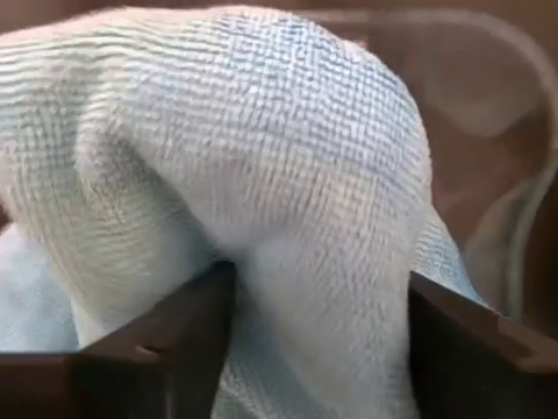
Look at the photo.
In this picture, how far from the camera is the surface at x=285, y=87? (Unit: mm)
74 millimetres
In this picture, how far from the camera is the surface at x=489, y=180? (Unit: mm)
189 millimetres
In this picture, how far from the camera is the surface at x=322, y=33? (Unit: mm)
77 millimetres
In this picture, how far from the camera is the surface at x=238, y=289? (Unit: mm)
94 millimetres
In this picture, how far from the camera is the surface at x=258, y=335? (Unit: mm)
95 millimetres
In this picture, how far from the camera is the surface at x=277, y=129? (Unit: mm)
74 millimetres
